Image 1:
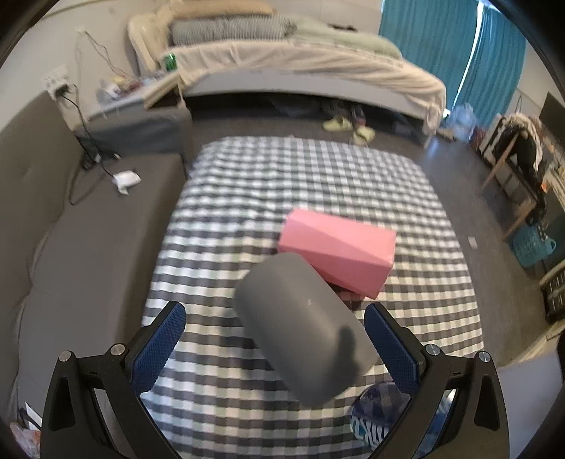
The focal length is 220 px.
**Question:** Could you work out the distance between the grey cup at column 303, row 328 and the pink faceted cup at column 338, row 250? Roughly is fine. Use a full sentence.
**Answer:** The vector from the grey cup at column 303, row 328 to the pink faceted cup at column 338, row 250 has a length of 72 millimetres.

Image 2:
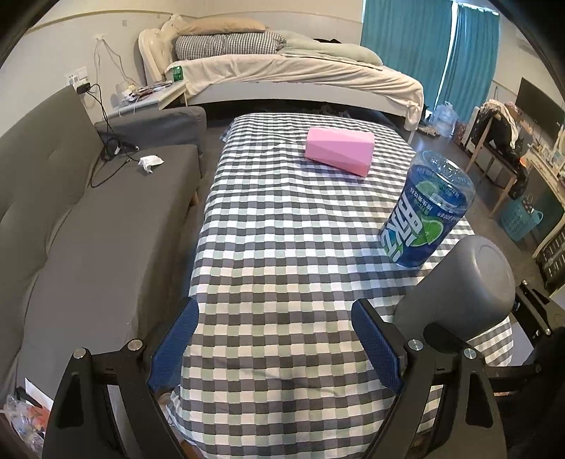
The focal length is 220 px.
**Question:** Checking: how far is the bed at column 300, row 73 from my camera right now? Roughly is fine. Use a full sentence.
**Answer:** Relative to the camera, the bed at column 300, row 73 sits at a depth of 1149 millimetres.

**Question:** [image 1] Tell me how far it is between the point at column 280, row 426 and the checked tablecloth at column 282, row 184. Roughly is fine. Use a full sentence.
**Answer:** A straight line from the point at column 280, row 426 to the checked tablecloth at column 282, row 184 would be 272 millimetres long.

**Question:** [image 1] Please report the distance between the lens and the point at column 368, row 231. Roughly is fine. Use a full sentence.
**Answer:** From the lens, the point at column 368, row 231 is about 169 millimetres away.

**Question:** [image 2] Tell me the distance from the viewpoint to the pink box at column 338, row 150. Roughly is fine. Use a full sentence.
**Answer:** The camera sees the pink box at column 338, row 150 at a depth of 272 millimetres.

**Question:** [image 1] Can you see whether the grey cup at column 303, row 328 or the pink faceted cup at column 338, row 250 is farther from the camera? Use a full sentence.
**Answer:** Between the grey cup at column 303, row 328 and the pink faceted cup at column 338, row 250, the greater distance from the camera belongs to the pink faceted cup.

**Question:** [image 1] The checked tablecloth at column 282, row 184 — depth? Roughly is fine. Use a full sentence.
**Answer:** The camera's distance to the checked tablecloth at column 282, row 184 comes out to 277 millimetres.

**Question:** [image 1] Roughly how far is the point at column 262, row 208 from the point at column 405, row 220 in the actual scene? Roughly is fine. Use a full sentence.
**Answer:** The point at column 405, row 220 lies at a distance from the point at column 262, row 208 of about 191 millimetres.

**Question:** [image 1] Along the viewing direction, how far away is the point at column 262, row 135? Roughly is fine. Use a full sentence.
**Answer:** The point at column 262, row 135 appears at a camera distance of 1239 millimetres.

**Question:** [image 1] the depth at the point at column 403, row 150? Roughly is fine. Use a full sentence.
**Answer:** The camera sees the point at column 403, row 150 at a depth of 1271 millimetres.

